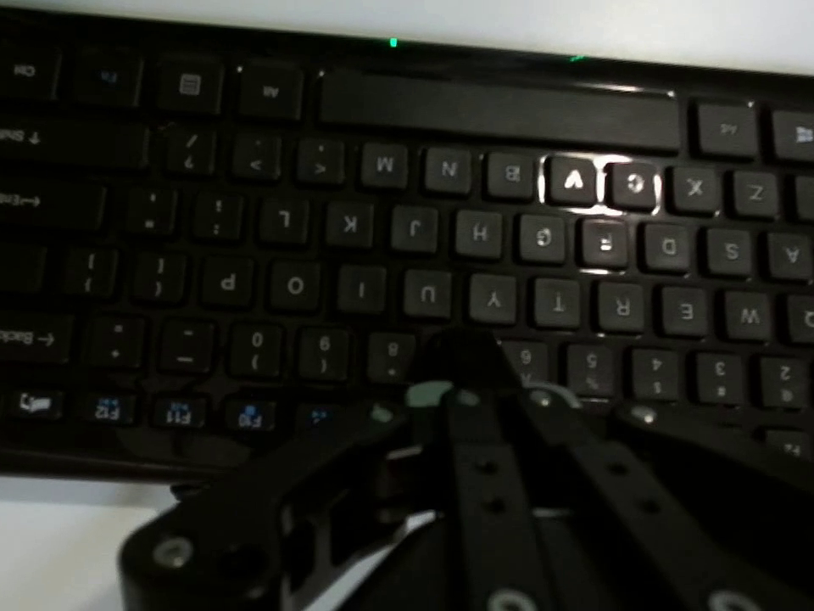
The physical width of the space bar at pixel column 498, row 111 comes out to 1.7 centimeters.
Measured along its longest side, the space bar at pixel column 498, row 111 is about 10.9 centimeters.
